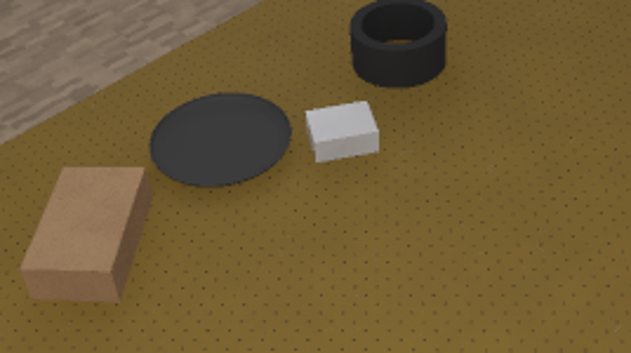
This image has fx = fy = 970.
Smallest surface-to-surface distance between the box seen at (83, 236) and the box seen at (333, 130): 159mm
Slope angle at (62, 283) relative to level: 90 deg
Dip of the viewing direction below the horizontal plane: 42 deg
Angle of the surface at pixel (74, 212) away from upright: 90 deg
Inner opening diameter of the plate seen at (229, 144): 140mm
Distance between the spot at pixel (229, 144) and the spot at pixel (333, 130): 108mm
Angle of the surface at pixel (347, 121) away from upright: 90 deg
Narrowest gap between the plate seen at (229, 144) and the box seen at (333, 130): 15mm
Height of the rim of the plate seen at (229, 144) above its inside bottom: 8mm
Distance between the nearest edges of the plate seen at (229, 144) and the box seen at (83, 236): 23mm
